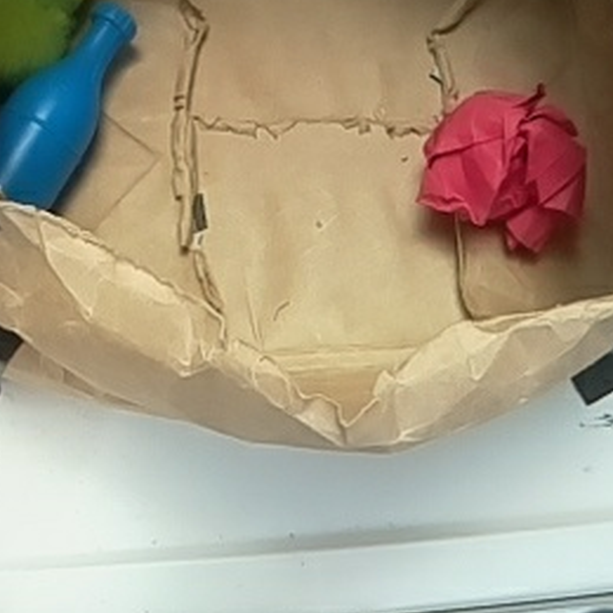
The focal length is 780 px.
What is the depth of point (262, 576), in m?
0.285
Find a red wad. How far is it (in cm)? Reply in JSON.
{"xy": [505, 163], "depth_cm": 24.8}
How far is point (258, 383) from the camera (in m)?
0.164
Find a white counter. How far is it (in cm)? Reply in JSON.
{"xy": [291, 517], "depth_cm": 28.7}
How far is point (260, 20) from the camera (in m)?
0.305
